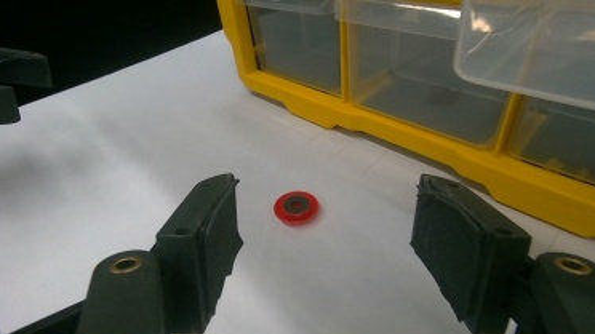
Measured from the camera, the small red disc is 22.6 cm away.
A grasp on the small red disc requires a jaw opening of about 2.8 cm.
